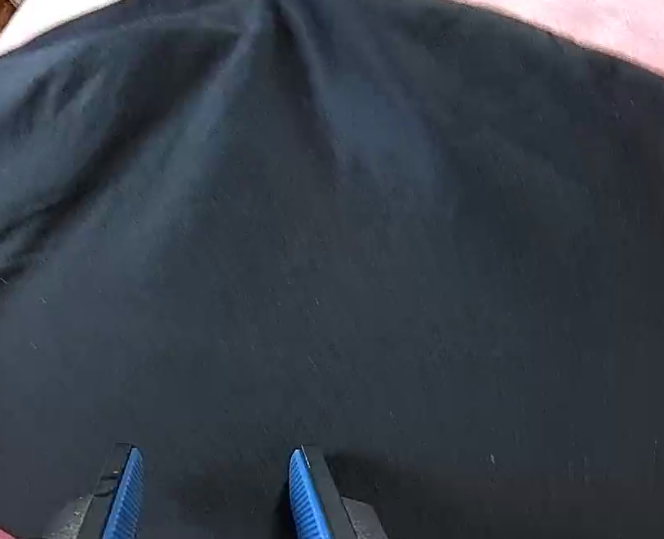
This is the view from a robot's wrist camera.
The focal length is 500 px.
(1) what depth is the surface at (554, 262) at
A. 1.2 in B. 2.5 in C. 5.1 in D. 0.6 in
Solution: C
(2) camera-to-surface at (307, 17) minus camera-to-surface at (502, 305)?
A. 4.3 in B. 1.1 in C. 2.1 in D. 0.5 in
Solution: C
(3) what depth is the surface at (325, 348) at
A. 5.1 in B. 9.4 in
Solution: A
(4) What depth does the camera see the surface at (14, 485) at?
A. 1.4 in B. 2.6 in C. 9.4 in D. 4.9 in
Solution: D
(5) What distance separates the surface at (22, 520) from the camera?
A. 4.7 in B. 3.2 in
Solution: A
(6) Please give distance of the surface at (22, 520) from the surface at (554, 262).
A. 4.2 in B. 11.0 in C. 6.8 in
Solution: C
